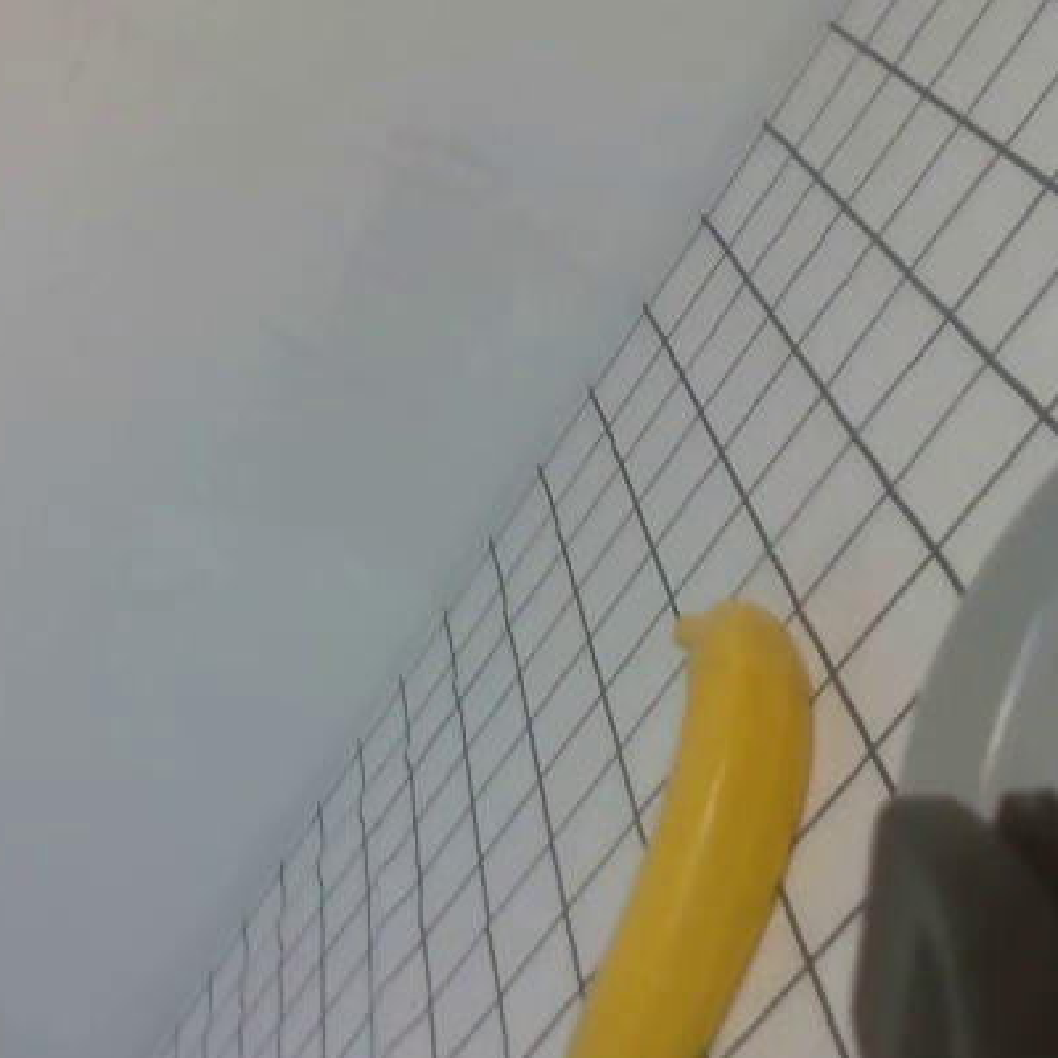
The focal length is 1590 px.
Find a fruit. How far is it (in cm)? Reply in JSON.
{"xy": [699, 900], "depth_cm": 44.8}
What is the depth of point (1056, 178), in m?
0.483
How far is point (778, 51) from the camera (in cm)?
69.3
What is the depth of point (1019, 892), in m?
0.099
